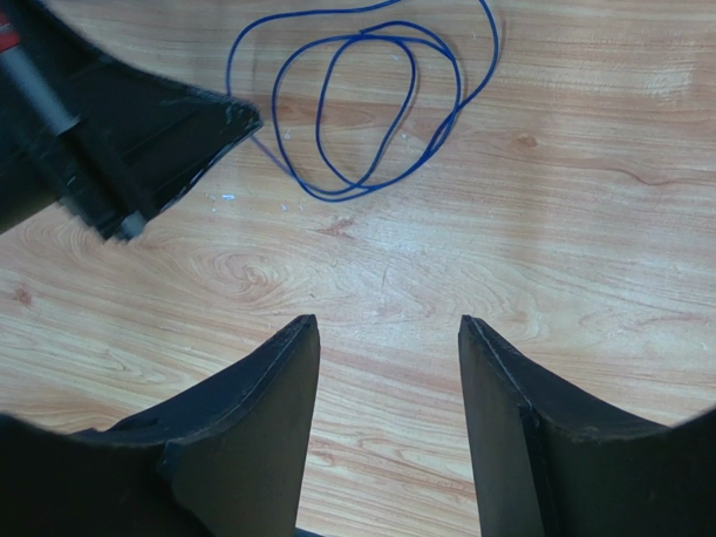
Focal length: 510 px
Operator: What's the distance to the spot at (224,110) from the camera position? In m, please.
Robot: About 0.252 m
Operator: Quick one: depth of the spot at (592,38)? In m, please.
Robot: About 0.228 m
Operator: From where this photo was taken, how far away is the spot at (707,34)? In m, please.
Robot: About 0.212 m
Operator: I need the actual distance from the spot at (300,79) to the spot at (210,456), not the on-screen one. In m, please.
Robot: About 0.254 m
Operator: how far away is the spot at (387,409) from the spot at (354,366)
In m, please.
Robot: About 0.032 m
